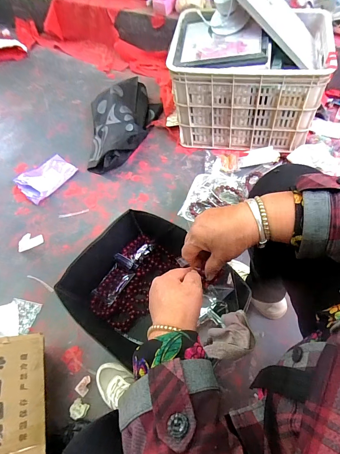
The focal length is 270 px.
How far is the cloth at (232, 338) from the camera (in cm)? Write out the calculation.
Opposite edges: (204, 344), (254, 344)
Physical span ≈ 11.6 cm
Span in the image = 254 − 204 = 50 px
Depth = focal length × physical span ÷ span in the image = 270 × 11.6 ÷ 50 = 62.6 cm
